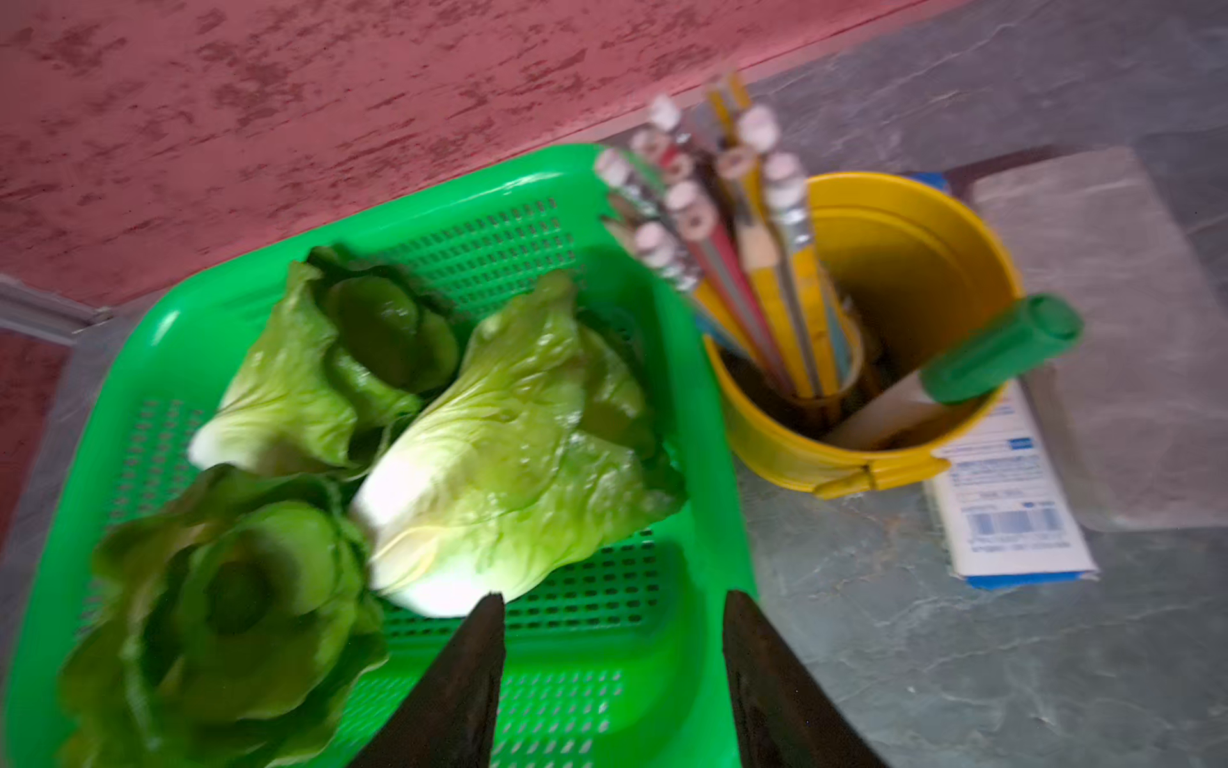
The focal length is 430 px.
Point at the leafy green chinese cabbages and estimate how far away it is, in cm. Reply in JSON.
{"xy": [504, 451], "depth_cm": 17.8}
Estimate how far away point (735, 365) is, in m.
0.154
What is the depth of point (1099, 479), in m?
0.172
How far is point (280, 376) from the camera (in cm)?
22.1
